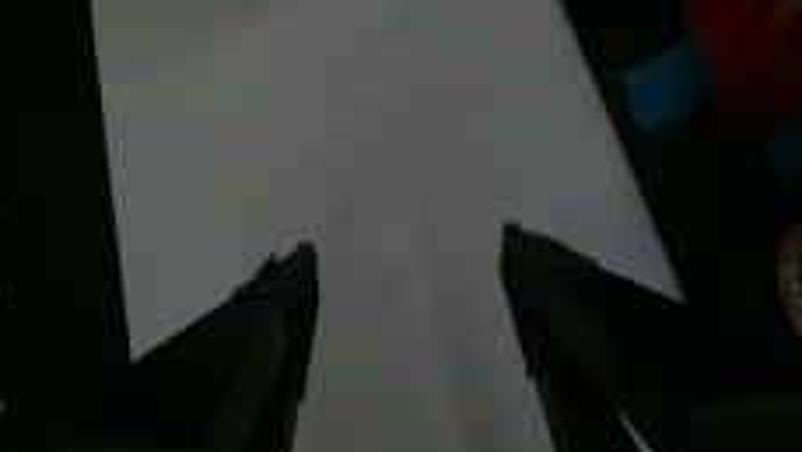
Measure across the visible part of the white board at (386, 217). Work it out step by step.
True size ≈ 27.2 cm
Endpoints: (131, 324), (612, 123)
Apparent size = sqrt((612 - 131)^2 + (324 - 123)^2) = 521 px
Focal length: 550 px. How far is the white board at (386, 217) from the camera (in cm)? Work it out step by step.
Depth = focal length * true size / apparent size = 550 * 27.2 / 521 = 28.7 cm
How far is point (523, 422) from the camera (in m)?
0.231
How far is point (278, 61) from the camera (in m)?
0.326
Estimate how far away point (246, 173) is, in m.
0.314
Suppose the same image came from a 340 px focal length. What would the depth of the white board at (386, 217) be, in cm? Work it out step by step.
Depth = focal length * true size / apparent size = 340 * 27.2 / 521 = 17.8 cm
